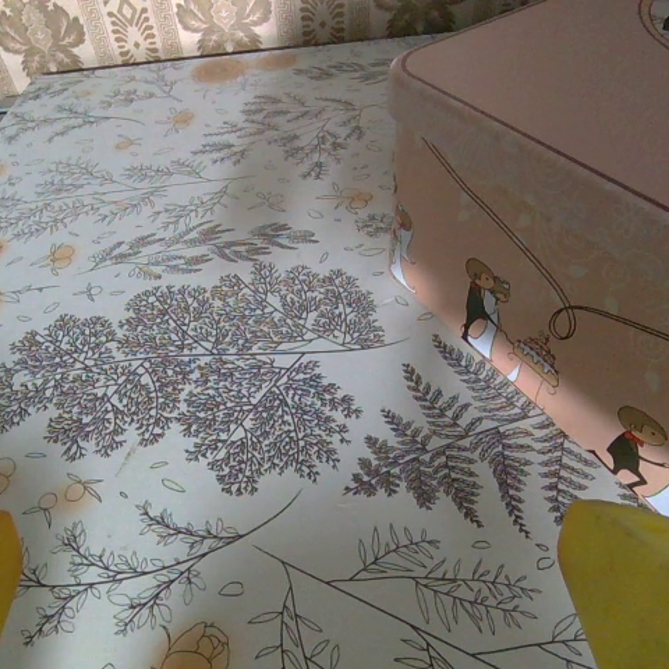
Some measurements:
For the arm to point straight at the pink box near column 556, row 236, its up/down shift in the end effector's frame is 3 cm up.
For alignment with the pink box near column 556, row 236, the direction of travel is right.
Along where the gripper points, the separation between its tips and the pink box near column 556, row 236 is 7 cm.
